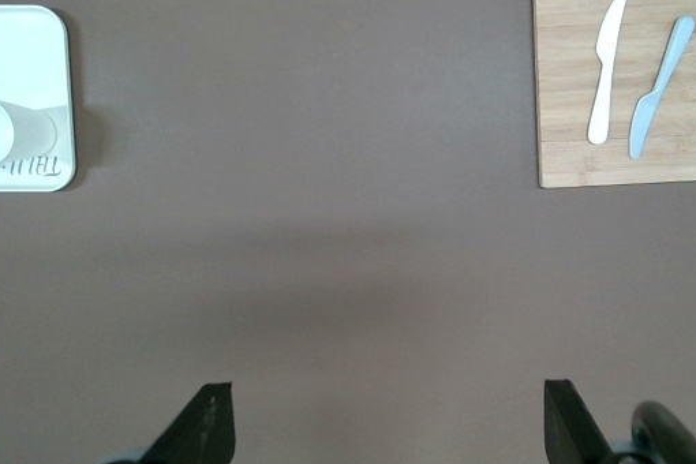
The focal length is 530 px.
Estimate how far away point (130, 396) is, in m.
0.67
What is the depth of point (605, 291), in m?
0.66
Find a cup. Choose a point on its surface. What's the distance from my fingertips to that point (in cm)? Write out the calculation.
Where the fingertips would meet: at (388, 389), depth: about 16.4 cm
Cup: at (18, 133), depth: about 56.6 cm
Forward = object depth - fingertip depth = 56.6 - 16.4 = 40.2 cm
Right of the fingertips: about -42.8 cm
Down from the fingertips: about -12.9 cm
Distance = sqrt(forward^2 + right^2 + down^2) = sqrt(40.2^2 + (-42.8)^2 + (-12.9)^2) = 60.1 cm
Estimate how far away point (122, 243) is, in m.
0.65
